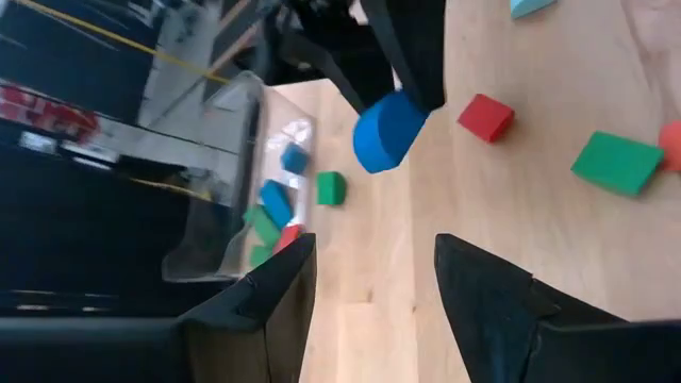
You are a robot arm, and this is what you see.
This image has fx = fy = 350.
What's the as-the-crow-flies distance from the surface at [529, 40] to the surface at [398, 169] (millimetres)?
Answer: 160mm.
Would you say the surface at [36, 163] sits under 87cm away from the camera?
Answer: No.
